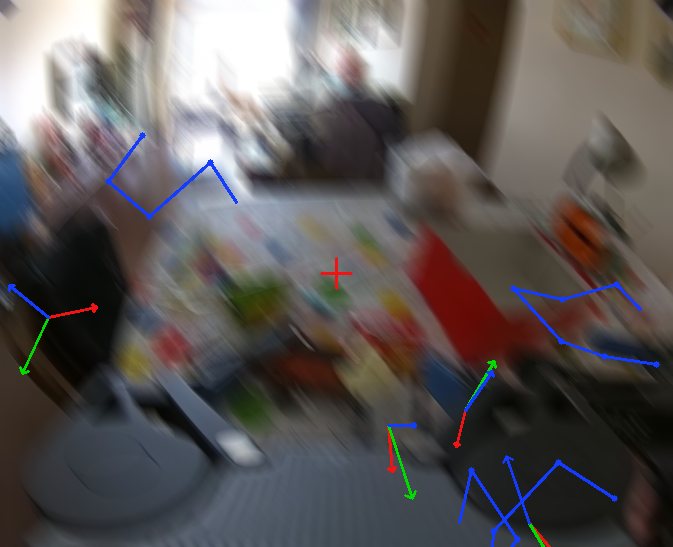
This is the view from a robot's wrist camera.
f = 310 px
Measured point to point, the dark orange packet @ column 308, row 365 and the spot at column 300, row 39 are 4.79 meters apart.
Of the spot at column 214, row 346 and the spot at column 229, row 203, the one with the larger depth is the spot at column 229, row 203.
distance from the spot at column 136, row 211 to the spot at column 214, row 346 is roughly 2.45 meters
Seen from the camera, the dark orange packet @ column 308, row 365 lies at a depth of 0.34 meters.
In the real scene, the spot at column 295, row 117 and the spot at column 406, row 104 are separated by 0.83 meters, point to point.
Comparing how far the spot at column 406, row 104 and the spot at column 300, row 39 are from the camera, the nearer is the spot at column 406, row 104.
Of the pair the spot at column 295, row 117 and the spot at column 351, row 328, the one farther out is the spot at column 295, row 117.
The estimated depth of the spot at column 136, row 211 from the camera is 2.21 meters.
